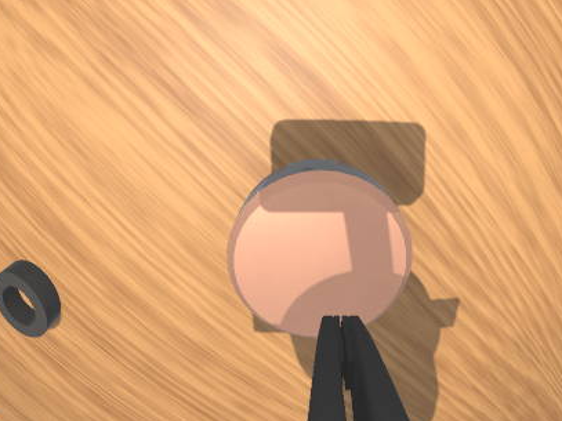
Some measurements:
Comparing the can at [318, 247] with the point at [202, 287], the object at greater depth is the point at [202, 287].
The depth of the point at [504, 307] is 0.197 m.
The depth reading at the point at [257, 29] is 0.157 m.
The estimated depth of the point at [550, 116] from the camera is 0.157 m.
